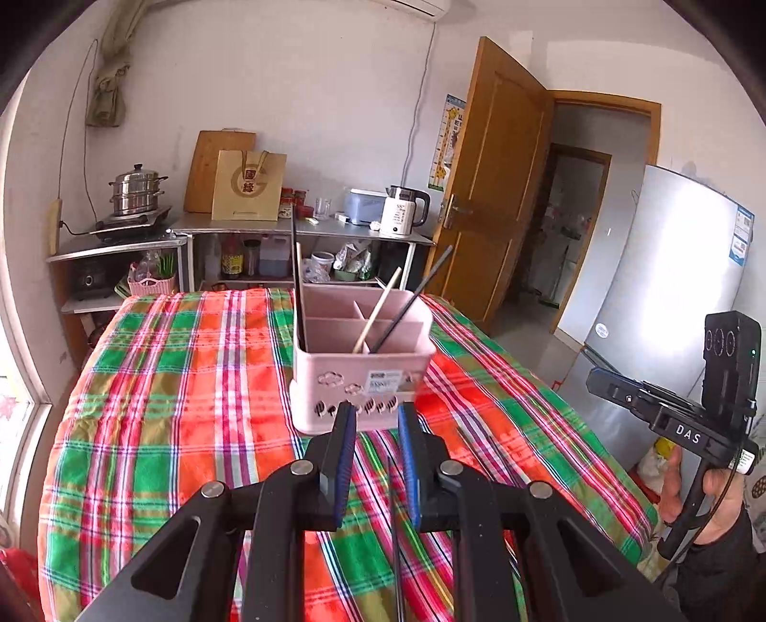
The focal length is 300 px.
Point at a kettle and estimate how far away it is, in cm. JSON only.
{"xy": [397, 221], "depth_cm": 127.9}
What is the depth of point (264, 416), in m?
0.319
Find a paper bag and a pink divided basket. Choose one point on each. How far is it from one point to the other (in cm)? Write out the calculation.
Paper bag: pixel (248, 195), depth ≈ 110.4 cm
Pink divided basket: pixel (328, 374), depth ≈ 28.5 cm
Difference in the image plane ≈ 84.3 cm
Depth difference = 110.4 - 28.5 = 81.9 cm
Total distance = √(difference in the image plane² + depth difference²) = √(84.3² + 81.9²) = 117.5 cm
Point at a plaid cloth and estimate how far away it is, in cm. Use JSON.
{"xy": [179, 400], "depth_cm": 29.7}
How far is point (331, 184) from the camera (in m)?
1.477
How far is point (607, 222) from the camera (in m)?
2.018
